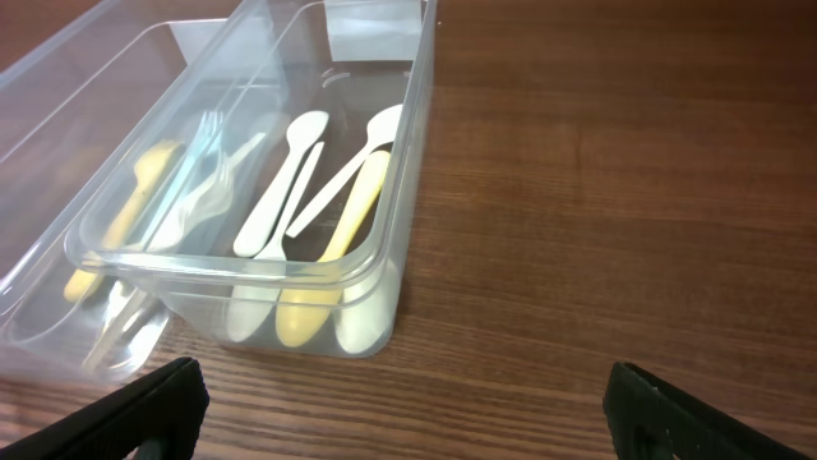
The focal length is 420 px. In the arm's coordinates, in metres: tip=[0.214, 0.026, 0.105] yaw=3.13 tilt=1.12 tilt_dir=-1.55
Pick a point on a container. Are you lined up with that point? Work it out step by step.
Container: pixel (345, 65)
Going straight down, the gripper lands: below the picture
Offset right in the picture ≈ -0.070 m
Offset up in the picture ≈ 0.355 m
Picture right, in the arm's axes = (cos(yaw), sin(yaw)) = (cos(3.13), sin(3.13)) = (-1.000, 0.012)
Picture up, in the arm's axes = (-sin(yaw), cos(yaw)) = (-0.012, -1.000)
Move = offset right * picture right + offset up * picture up = -0.070 * (-1.000, 0.012) + 0.355 * (-0.012, -1.000) = (0.066, -0.356) m
Target = tip + move = (0.214, 0.026) + (0.066, -0.356) = (0.280, -0.330) m
Distance to move = sqrt(0.066^2 + (-0.356)^2) = 0.362 m
Lined up (within 0.02 m)? 0.362 >= 0.02, so no
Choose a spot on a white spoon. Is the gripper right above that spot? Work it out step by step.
White spoon: pixel (304, 132)
Going straight down, the gripper lands: below the picture
Offset right in the picture ≈ -0.093 m
Offset up in the picture ≈ 0.247 m
Picture right, in the arm's axes = (cos(yaw), sin(yaw)) = (cos(3.13), sin(3.13)) = (-1.000, 0.012)
Picture up, in the arm's axes = (-sin(yaw), cos(yaw)) = (-0.012, -1.000)
Move = offset right * picture right + offset up * picture up = -0.093 * (-1.000, 0.012) + 0.247 * (-0.012, -1.000) = (0.090, -0.248) m
Target = tip + move = (0.214, 0.026) + (0.090, -0.248) = (0.304, -0.222) m
Distance to move = sqrt(0.090^2 + (-0.248)^2) = 0.264 m
Lined up (within 0.02 m)? 0.264 >= 0.02, so no
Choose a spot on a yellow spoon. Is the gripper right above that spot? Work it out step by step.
Yellow spoon: pixel (299, 320)
Going straight down, the gripper lands: below the picture
Offset right in the picture ≈ -0.053 m
Offset up in the picture ≈ 0.052 m
Picture right, in the arm's axes = (cos(yaw), sin(yaw)) = (cos(3.13), sin(3.13)) = (-1.000, 0.012)
Picture up, in the arm's axes = (-sin(yaw), cos(yaw)) = (-0.012, -1.000)
Move = offset right * picture right + offset up * picture up = -0.053 * (-1.000, 0.012) + 0.052 * (-0.012, -1.000) = (0.052, -0.053) m
Target = tip + move = (0.214, 0.026) + (0.052, -0.053) = (0.266, -0.027) m
Distance to move = sqrt(0.052^2 + (-0.053)^2) = 0.074 m
Lined up (within 0.02 m)? 0.074 >= 0.02, so no
